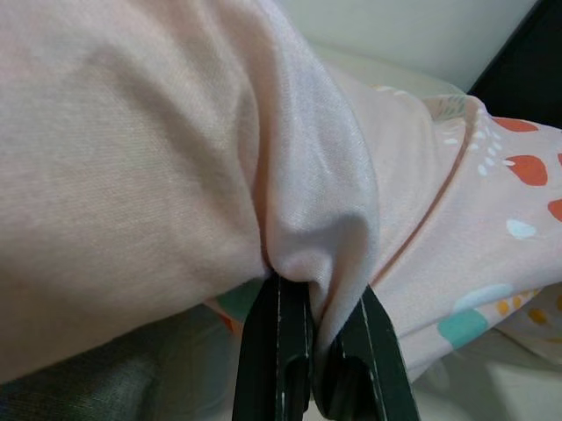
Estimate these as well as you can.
Has the point at 62,317 got more than 4 in of space between it and the camera? Reply YES or NO. -> NO
closer one? the point at 521,283 / the point at 355,371 -> The point at 355,371
Ranking the point at 509,132 and the point at 320,299 by distance from the camera, which comes out farther? -> The point at 509,132
Along the viewing direction, how far away is the point at 281,50 in inches? -> Around 2.6 in
